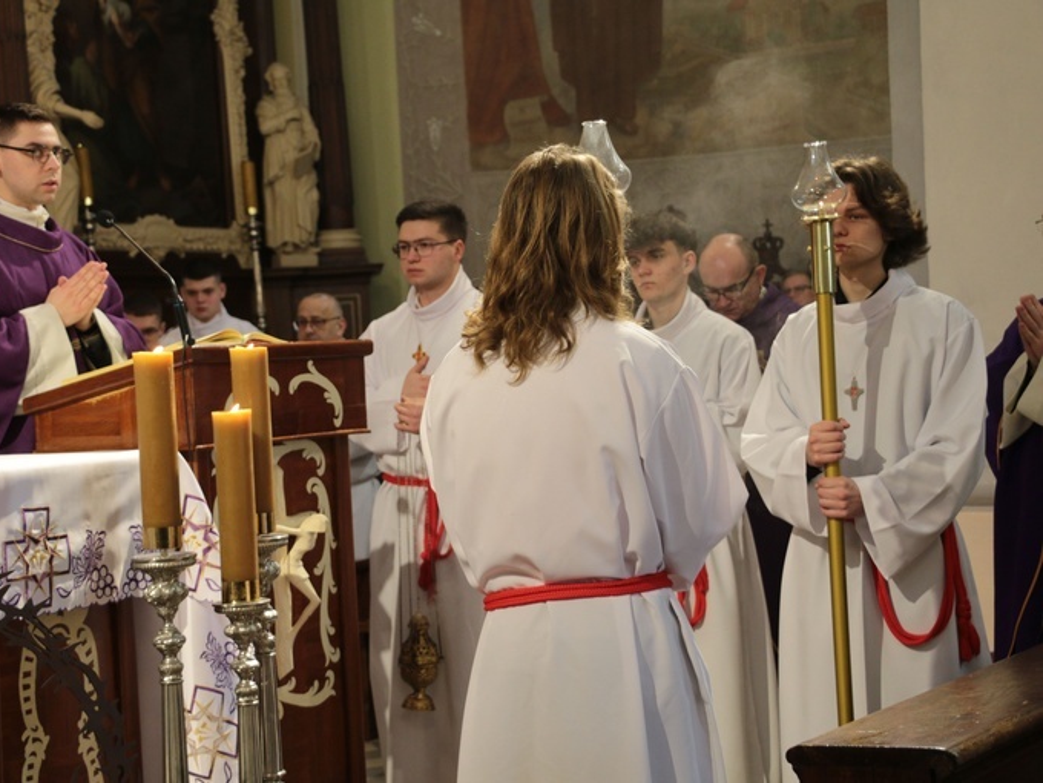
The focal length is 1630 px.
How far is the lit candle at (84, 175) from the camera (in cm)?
696.5
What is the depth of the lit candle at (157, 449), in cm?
205.3
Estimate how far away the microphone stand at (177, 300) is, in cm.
343.6
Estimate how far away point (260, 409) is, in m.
2.12
